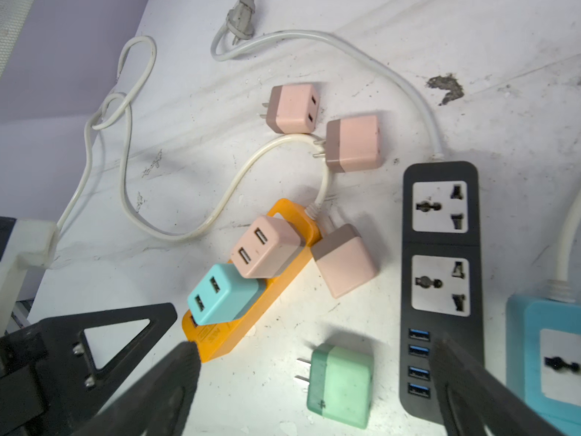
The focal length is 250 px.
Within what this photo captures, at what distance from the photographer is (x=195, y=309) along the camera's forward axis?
193 millimetres

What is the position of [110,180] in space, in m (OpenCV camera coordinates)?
(-0.279, -0.056, 0.416)

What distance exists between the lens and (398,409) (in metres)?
0.186

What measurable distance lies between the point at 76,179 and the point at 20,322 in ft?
0.788

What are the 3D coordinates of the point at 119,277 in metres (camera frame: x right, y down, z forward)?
(-0.229, 0.075, 0.363)

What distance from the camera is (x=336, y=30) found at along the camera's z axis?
0.876ft

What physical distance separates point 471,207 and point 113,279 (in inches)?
16.82

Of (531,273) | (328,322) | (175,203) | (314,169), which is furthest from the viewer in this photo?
(175,203)

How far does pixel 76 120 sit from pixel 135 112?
0.146m

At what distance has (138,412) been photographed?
2.75 inches

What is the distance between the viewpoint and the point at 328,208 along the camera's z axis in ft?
0.782

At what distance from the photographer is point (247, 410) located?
0.799ft

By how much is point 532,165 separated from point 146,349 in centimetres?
32.2

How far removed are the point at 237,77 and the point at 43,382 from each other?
31.7 cm

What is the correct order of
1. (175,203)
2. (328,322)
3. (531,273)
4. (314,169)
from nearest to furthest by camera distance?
(531,273) → (328,322) → (314,169) → (175,203)

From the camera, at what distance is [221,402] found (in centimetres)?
25.8

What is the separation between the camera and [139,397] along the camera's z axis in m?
0.072

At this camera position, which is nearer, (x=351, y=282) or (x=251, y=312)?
(x=351, y=282)

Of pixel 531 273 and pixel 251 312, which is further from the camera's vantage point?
pixel 251 312

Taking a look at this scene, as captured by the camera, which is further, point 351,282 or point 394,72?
point 394,72

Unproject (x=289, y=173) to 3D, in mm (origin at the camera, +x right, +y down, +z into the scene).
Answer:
(-1, -44, 265)

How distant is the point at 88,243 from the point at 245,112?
0.316 metres

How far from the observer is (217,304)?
18.5 centimetres
